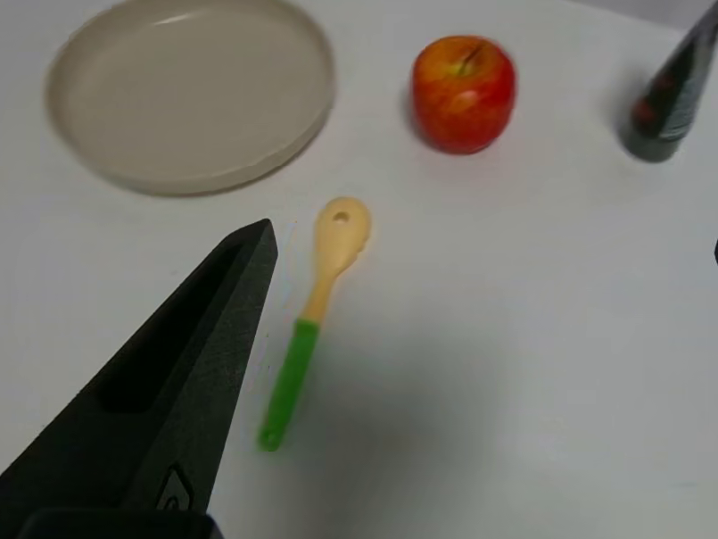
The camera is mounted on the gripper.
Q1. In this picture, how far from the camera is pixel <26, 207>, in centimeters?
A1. 43

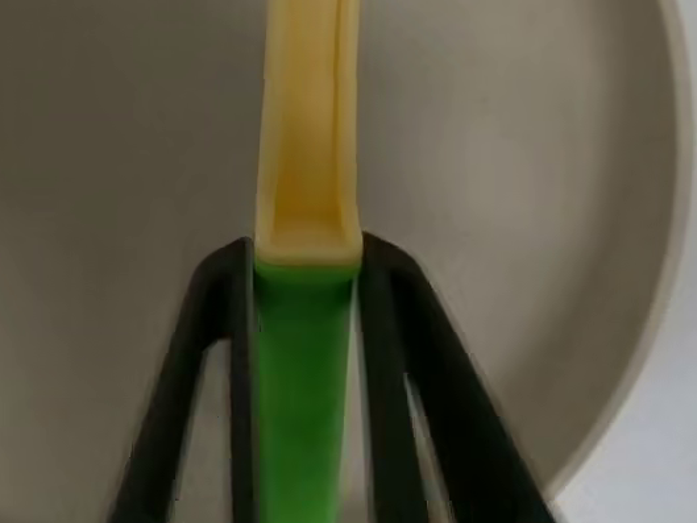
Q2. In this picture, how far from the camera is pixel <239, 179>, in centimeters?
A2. 21

